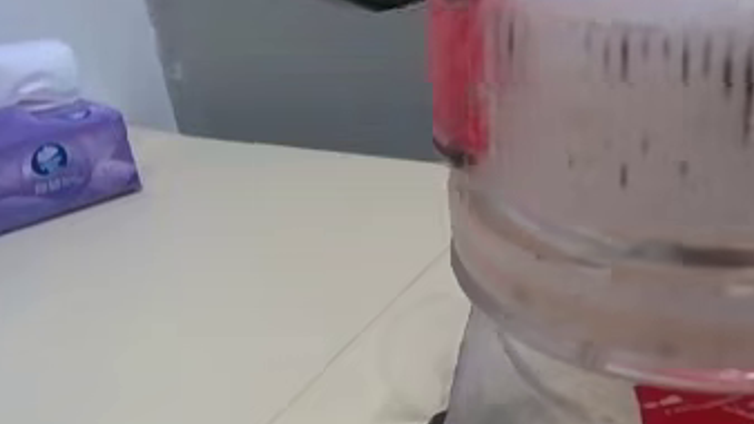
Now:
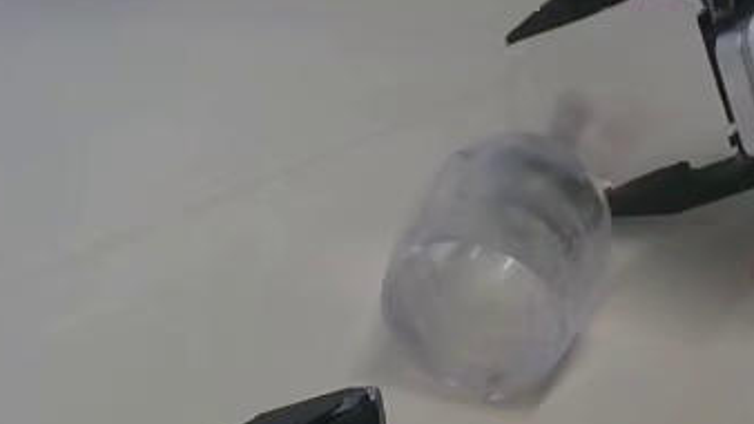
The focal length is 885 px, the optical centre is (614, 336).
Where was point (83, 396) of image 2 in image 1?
out of view
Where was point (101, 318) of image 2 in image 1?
out of view
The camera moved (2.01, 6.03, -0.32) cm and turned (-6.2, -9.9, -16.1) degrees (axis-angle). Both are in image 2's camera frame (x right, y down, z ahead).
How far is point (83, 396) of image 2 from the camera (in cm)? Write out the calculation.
In image 1: out of view, so can't triangulate
Estimated depth ≈ 25.8 cm
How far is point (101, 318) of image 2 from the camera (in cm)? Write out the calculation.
In image 1: out of view, so can't triangulate
Estimated depth ≈ 28.7 cm
